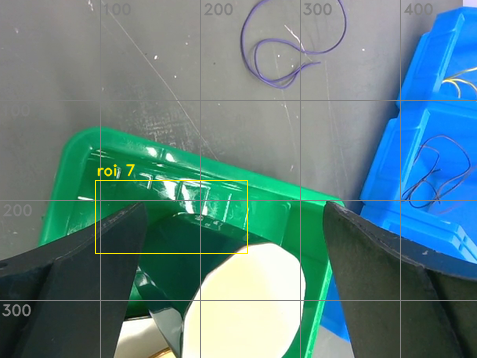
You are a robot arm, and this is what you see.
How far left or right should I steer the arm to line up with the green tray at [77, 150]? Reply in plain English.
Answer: The horizontal offset in the image from the tool tip to the green tray at [77, 150] is 0.079 metres left.
